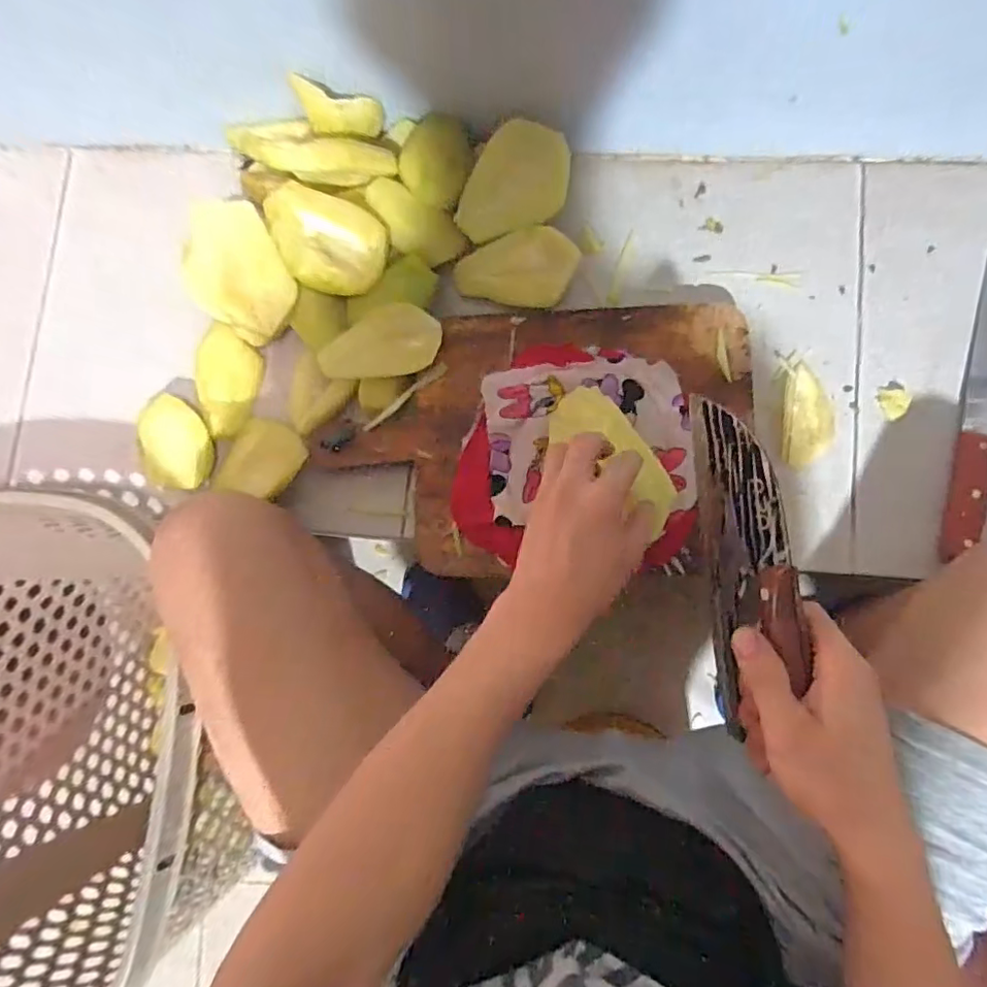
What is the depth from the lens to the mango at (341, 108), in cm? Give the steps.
Edge pixels: (289, 84), (385, 114)
True size parallel to the image plane ≈ 8.8 cm
Size in pixels = √((385 - 289)² + (114 - 84)²) = 101 px
Focal length ≈ 570 px
Depth = focal length · true size / size in pixels = 570 · 8.8 / 101 = 49.7 cm
